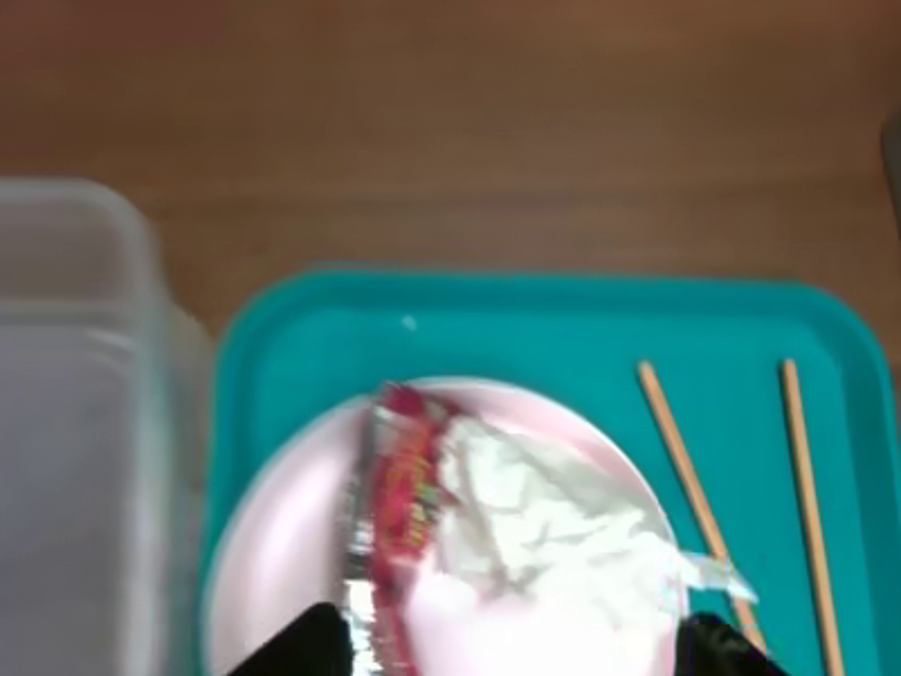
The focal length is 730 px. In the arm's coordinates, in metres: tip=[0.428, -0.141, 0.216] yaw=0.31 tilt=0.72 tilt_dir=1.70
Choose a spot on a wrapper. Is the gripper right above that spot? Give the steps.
Wrapper: at (385, 537)
Where the gripper would land: (428, 592)
Error right in the picture ≈ -0.019 m
Error up in the picture ≈ 0.021 m
Picture right, in the arm's axes = (cos(yaw), sin(yaw)) = (cos(0.31), sin(0.31)) = (0.952, 0.305)
Picture up, in the arm's axes = (-sin(yaw), cos(yaw)) = (-0.305, 0.952)
Move = error right × picture right + error up × picture up = -0.019 × (0.952, 0.305) + 0.021 × (-0.305, 0.952) = (-0.024, 0.014) m
New position = tip + move = (0.428, -0.141) + (-0.024, 0.014) = (0.404, -0.127) m
Distance to move = √((-0.024)² + 0.014²) = 0.028 m
Lined up (within 0.02 m)? 0.028 ≥ 0.02, so no
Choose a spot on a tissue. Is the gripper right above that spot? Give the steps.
Tissue: at (549, 517)
Where the gripper would land: (428, 592)
Error right in the picture ≈ 0.048 m
Error up in the picture ≈ 0.032 m
Picture right, in the arm's axes = (cos(yaw), sin(yaw)) = (cos(0.31), sin(0.31)) = (0.952, 0.305)
Picture up, in the arm's axes = (-sin(yaw), cos(yaw)) = (-0.305, 0.952)
Move = error right × picture right + error up × picture up = 0.048 × (0.952, 0.305) + 0.032 × (-0.305, 0.952) = (0.036, 0.045) m
New position = tip + move = (0.428, -0.141) + (0.036, 0.045) = (0.464, -0.096) m
Distance to move = √(0.036² + 0.045²) = 0.058 m
Lined up (within 0.02 m)? 0.058 ≥ 0.02, so no
